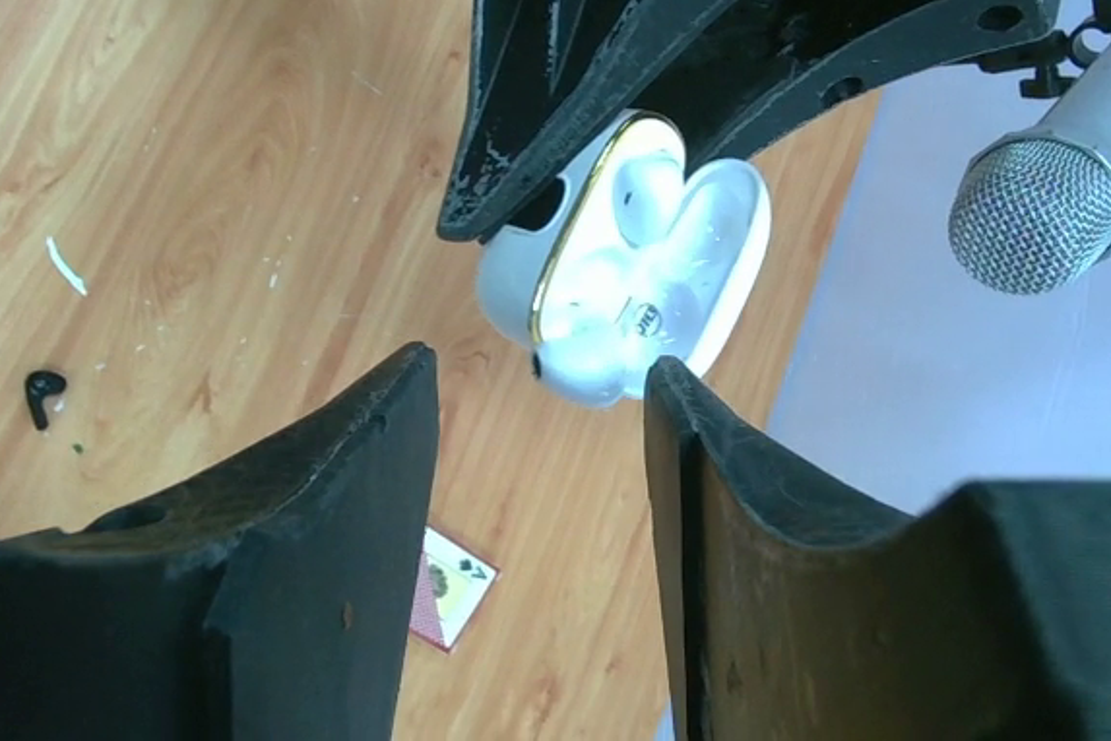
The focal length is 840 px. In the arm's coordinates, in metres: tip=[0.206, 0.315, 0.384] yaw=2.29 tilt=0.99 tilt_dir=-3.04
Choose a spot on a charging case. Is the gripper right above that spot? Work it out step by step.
Charging case: at (605, 303)
Going straight down, the gripper lands at: (92, 242)
Offset right in the picture ~ 0.019 m
Offset up in the picture ~ 0.009 m, after correcting for the viewing angle (in raw pixels, the point is below the landing spot)
Picture right, in the arm's axes = (cos(yaw), sin(yaw)) = (cos(2.29), sin(2.29)) = (-0.659, 0.752)
Picture up, in the arm's axes = (-sin(yaw), cos(yaw)) = (-0.752, -0.659)
Move = offset right * picture right + offset up * picture up = 0.019 * (-0.659, 0.752) + 0.009 * (-0.752, -0.659) = (-0.019, 0.008) m
Target = tip + move = (0.206, 0.315) + (-0.019, 0.008) = (0.187, 0.323) m
Distance to move = sqrt((-0.019)**2 + 0.008**2) = 0.021 m
Lined up (within 0.02 m)? 0.021 >= 0.02, so no
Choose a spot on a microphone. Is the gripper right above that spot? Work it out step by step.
Microphone: at (1040, 208)
Going straight down, the gripper lands at: (92, 242)
Offset right in the picture ~ 0.171 m
Offset up in the picture ~ 0.023 m
Picture right, in the arm's axes = (cos(yaw), sin(yaw)) = (cos(2.29), sin(2.29)) = (-0.659, 0.752)
Picture up, in the arm's axes = (-sin(yaw), cos(yaw)) = (-0.752, -0.659)
Move = offset right * picture right + offset up * picture up = 0.171 * (-0.659, 0.752) + 0.023 * (-0.752, -0.659) = (-0.130, 0.113) m
Target = tip + move = (0.206, 0.315) + (-0.130, 0.113) = (0.076, 0.428) m
Distance to move = sqrt((-0.130)**2 + 0.113**2) = 0.172 m
Lined up (within 0.02 m)? 0.172 >= 0.02, so no
